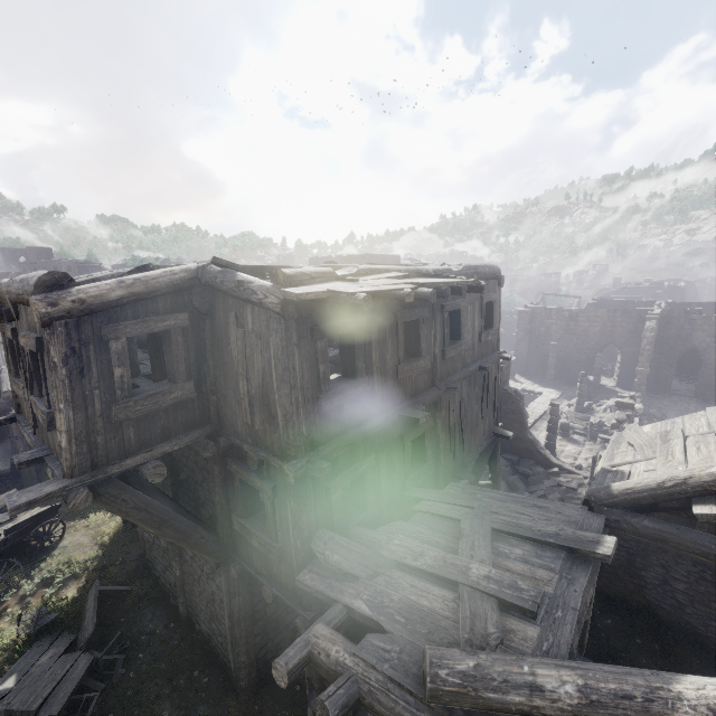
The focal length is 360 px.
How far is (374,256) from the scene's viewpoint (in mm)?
39125

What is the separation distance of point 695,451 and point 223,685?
11099mm

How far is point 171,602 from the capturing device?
9.95 meters

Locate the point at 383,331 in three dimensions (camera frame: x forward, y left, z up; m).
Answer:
(7.25, -0.51, 0.53)

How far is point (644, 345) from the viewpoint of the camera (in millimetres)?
26078

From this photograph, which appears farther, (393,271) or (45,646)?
(45,646)

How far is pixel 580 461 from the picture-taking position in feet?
64.8

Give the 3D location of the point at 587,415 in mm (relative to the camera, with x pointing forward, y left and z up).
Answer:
(25797, -16566, -4152)

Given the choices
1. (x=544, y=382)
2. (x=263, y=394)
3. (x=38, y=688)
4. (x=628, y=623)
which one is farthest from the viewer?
(x=544, y=382)

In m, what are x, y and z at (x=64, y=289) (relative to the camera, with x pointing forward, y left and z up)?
(5.17, 4.24, 0.99)

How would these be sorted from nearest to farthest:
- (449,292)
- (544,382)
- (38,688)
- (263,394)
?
(263,394) → (449,292) → (38,688) → (544,382)

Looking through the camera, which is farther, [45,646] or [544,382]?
[544,382]

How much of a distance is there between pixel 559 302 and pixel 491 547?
3063 inches

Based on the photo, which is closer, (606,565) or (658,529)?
(658,529)

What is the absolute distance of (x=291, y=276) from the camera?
17.5ft

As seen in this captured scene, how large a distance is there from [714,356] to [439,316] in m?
31.0

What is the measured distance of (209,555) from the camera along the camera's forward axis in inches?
282

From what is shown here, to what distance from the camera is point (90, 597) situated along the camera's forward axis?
9.70 m

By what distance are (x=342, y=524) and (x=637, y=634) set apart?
991 cm

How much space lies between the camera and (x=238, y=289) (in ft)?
19.1

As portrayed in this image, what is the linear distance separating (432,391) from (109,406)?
6.59 metres

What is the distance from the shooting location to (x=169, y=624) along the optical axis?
946 cm

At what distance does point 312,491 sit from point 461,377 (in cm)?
568
